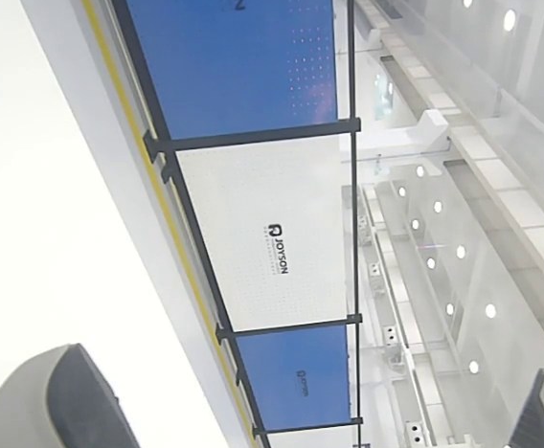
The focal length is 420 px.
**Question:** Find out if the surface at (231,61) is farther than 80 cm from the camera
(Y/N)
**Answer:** Y.

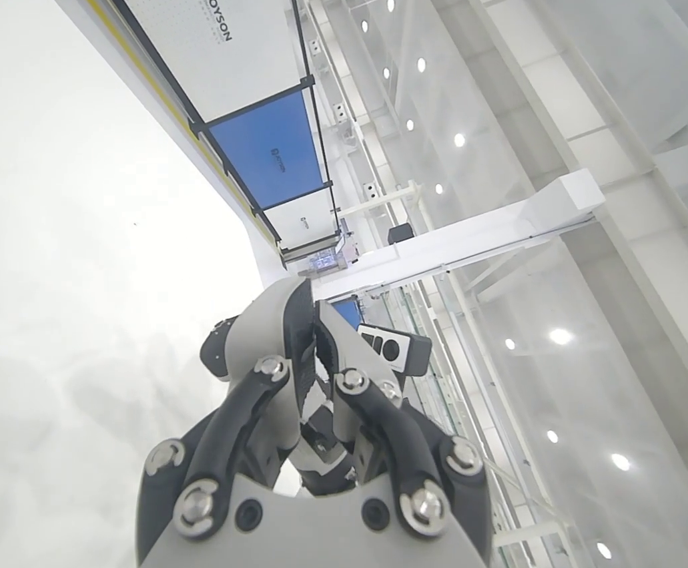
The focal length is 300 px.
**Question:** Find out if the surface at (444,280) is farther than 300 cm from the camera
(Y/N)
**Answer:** Y.

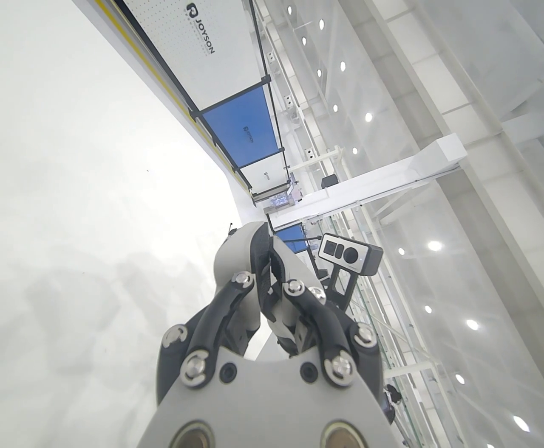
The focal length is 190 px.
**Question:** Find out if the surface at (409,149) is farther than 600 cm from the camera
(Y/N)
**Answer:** N.

